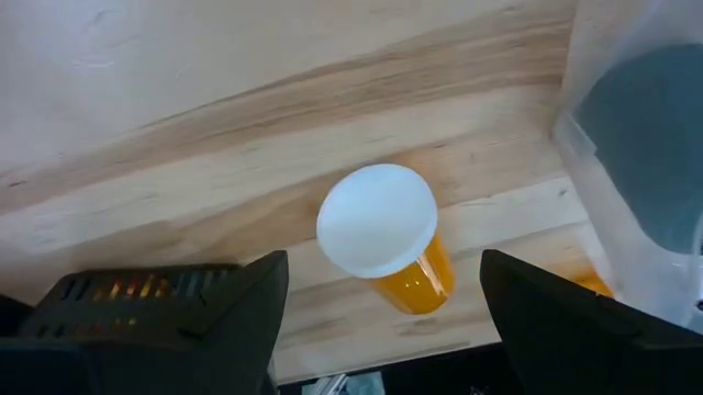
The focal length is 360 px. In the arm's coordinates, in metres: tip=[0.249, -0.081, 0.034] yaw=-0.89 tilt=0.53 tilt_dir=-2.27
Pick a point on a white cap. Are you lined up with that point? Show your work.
White cap: pixel (376, 221)
Going straight down, the gripper lands at: (374, 194)
Offset right in the image ≈ 0.000 m
Offset up in the image ≈ -0.006 m
Image right, in the arm's axes = (cos(yaw), sin(yaw)) = (cos(-0.89), sin(-0.89)) = (0.629, -0.777)
Image up, in the arm's axes = (-sin(yaw), cos(yaw)) = (0.777, 0.629)
Move = offset right · image right + offset up · image up = 0.000 · (0.629, -0.777) + (-0.006) · (0.777, 0.629) = (-0.005, -0.004) m
Goal = tip + move = (0.249, -0.081) + (-0.005, -0.004) = (0.244, -0.085) m
Length of the move = √((-0.005)² + (-0.004)²) = 0.006 m
Lined up (within 0.02 m)? 0.006 < 0.02, so yes
